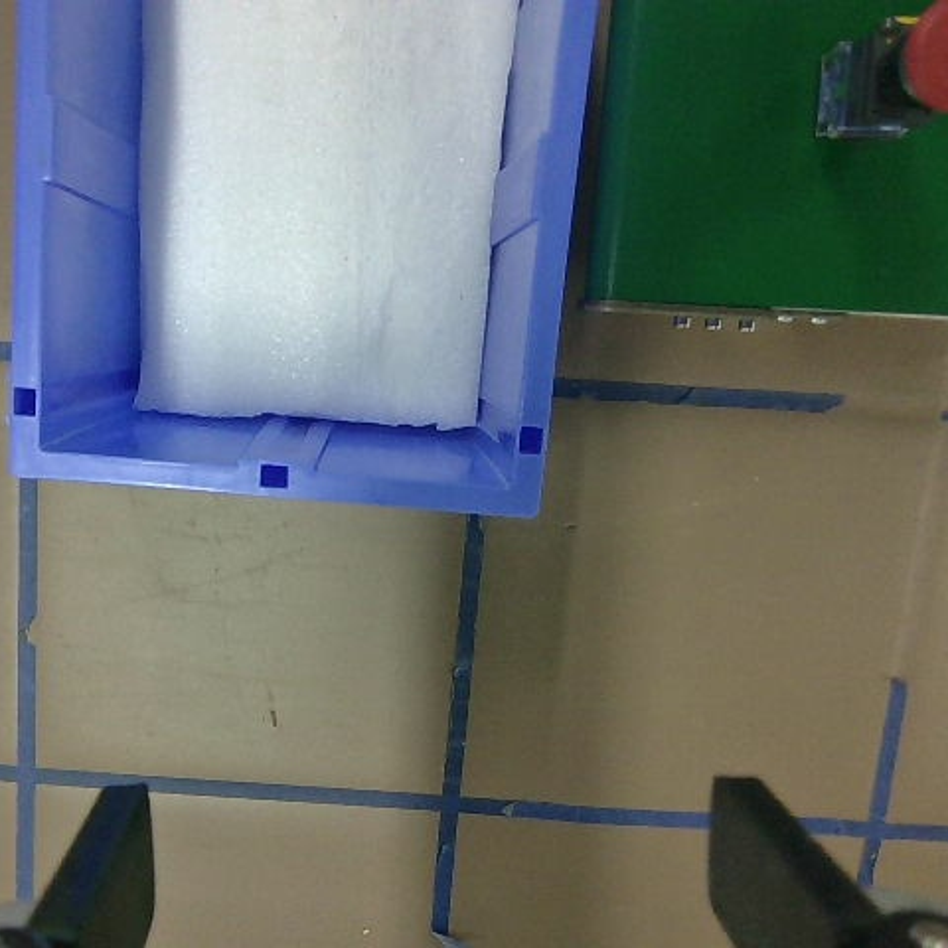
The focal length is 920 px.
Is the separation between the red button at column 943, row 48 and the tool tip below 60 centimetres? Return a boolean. true
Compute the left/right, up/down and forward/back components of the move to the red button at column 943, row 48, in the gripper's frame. right by 18.3 centimetres, up by 18.3 centimetres, forward by 16.7 centimetres
